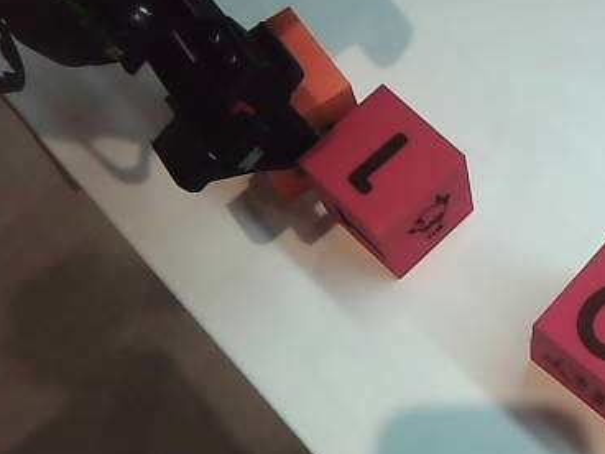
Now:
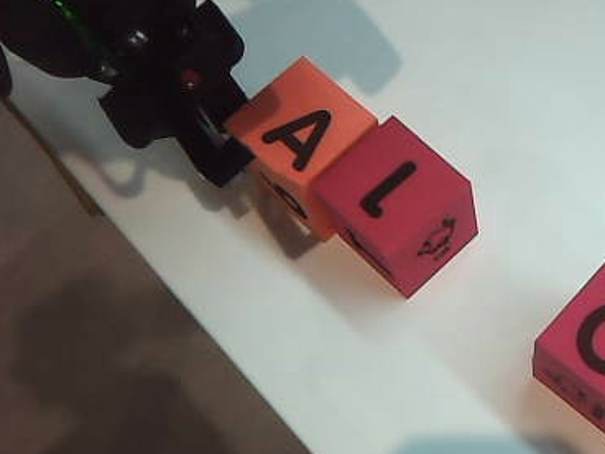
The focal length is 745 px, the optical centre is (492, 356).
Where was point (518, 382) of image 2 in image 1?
[516, 367]
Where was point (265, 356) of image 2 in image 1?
[251, 338]
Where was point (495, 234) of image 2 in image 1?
[492, 211]
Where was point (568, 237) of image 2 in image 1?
[567, 213]
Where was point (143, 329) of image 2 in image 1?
[135, 305]
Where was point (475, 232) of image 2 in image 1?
[471, 209]
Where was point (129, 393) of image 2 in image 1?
[121, 370]
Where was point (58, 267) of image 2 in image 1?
[47, 241]
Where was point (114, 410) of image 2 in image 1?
[106, 387]
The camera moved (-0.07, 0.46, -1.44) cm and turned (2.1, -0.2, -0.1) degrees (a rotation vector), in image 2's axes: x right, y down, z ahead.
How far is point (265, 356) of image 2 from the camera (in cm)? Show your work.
In image 1: (251, 338)
Lens distortion: small
Corrected for the turn = (251, 338) rotated by (-2.1, 0.2, 0.1) degrees = (254, 365)
Shift in x = 254 - 265 = -11 px
Pixels from centre = 254 - 492 = -238 px
Depth = (focal length * move right - pixels from centre * move ahead) / shift = (745 * (-0.07) - (-238) * (-1.44)) / (-11) = (-52.15 - 342.72) / (-11) = -394.87 / (-11) = 35.9 cm
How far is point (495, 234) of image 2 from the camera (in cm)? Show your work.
In image 1: (492, 211)
Lens distortion: small
Corrected for the turn = (492, 211) rotated by (-2.1, 0.2, 0.1) degrees = (495, 239)
Shift in y = 239 - 234 = 5 px, too small to triangulate
Depth by eye ≈ 37.6 cm
